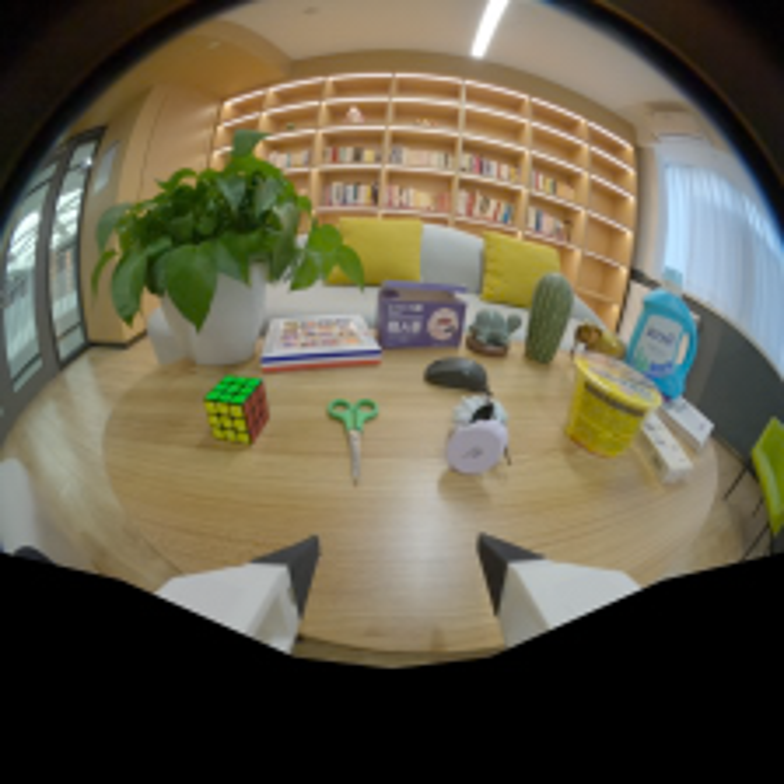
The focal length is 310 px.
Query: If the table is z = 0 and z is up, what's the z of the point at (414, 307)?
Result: approx. 0.078 metres
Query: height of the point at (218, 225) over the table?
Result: approx. 0.232 metres
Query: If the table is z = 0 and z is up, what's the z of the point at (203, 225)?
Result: approx. 0.236 metres
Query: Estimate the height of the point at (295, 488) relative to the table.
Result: approx. 0.000 metres
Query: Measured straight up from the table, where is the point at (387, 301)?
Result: approx. 0.089 metres
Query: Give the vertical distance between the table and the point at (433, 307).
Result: approx. 0.078 metres
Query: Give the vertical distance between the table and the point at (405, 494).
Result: approx. 0.000 metres
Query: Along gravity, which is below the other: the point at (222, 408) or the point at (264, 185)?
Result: the point at (222, 408)
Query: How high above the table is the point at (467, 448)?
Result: approx. 0.034 metres
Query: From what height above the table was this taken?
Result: approx. 0.219 metres
